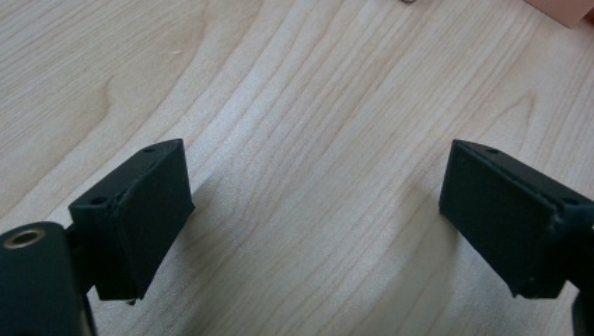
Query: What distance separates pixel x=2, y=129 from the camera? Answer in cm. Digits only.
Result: 11.2
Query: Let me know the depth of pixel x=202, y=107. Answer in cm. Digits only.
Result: 11.7
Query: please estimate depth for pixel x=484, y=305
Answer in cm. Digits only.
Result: 9.3
